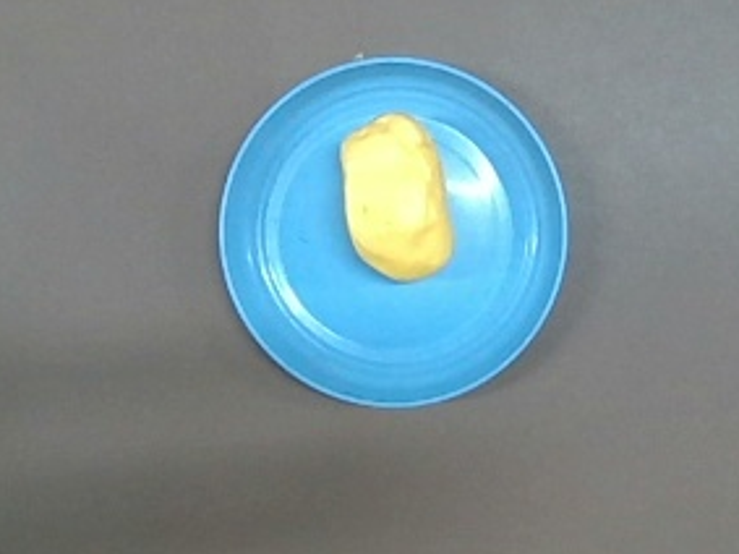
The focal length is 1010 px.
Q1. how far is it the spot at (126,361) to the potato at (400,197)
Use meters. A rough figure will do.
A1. 0.20

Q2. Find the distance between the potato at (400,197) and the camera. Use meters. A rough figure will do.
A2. 0.55

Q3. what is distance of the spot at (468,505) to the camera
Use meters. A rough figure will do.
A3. 0.60

